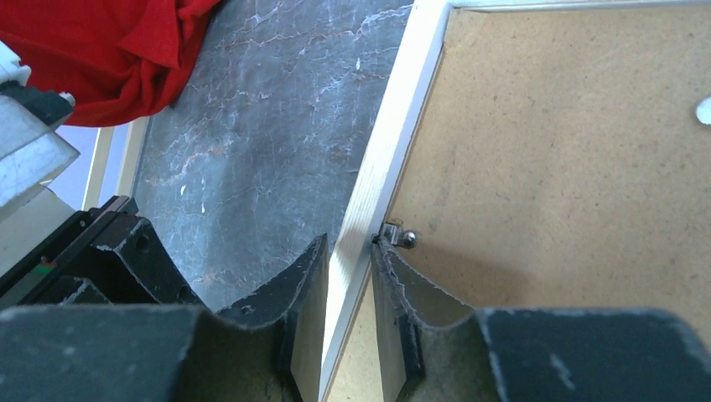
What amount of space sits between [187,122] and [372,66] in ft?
0.731

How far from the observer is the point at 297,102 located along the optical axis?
0.730 ft

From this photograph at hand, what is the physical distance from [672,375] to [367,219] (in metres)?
0.127

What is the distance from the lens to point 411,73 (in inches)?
5.78

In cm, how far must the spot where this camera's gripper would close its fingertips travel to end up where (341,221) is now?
3.7

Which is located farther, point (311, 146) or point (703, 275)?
point (311, 146)

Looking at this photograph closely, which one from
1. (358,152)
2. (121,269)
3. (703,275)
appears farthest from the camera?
(358,152)

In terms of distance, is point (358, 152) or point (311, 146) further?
point (311, 146)

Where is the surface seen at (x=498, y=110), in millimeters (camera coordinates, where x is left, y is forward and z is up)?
(-51, 127, 32)

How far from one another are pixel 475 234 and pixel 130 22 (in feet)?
1.219

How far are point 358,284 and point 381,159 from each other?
0.055m

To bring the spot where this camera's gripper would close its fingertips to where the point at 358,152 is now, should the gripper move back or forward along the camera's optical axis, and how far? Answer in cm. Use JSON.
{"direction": "forward", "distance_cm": 3.4}

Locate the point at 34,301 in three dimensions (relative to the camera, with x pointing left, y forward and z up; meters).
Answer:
(0.103, 0.116, -0.032)

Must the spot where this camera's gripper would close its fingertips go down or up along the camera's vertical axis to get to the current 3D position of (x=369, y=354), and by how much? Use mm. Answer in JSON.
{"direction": "down", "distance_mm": 49}

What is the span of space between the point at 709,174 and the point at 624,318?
87 mm

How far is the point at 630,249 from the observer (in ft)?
0.325

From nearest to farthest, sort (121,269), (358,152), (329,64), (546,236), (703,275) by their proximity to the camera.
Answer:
(703,275)
(546,236)
(121,269)
(358,152)
(329,64)

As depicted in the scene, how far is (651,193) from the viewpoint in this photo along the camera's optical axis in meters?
0.097

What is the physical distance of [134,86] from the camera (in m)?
0.319

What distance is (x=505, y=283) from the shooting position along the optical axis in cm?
12.1

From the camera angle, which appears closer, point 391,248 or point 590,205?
point 590,205

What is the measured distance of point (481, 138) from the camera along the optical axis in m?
0.131

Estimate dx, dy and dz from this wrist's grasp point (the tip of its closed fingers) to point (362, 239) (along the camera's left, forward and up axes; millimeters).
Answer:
(-5, 5, 1)

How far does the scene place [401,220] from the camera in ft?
0.496

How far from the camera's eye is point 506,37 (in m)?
0.128

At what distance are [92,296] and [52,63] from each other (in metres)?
0.243

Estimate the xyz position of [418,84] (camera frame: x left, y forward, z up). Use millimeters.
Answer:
(-26, 145, 47)
